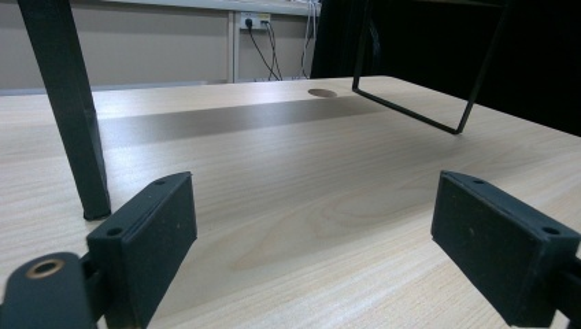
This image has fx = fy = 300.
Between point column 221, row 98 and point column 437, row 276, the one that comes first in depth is point column 437, row 276.
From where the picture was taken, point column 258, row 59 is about 1431 millimeters away.
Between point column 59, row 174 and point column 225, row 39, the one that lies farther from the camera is point column 225, row 39.
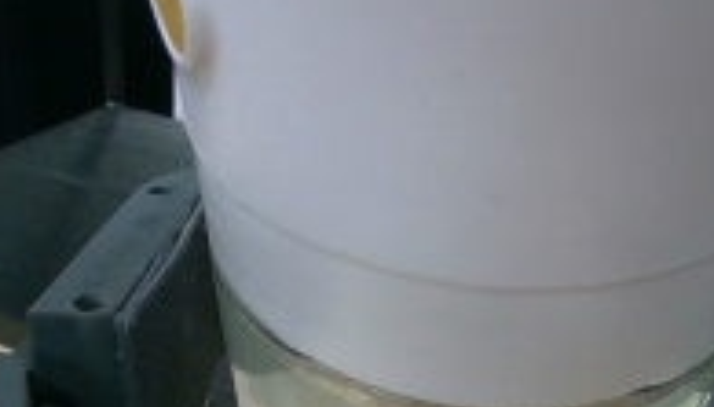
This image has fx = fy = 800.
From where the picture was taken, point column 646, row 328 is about 69 millimeters away.
